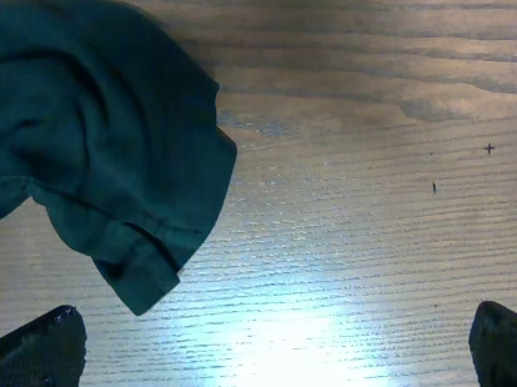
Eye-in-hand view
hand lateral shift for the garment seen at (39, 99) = left: 102 millimeters
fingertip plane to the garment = 108 millimeters
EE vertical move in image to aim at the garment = up
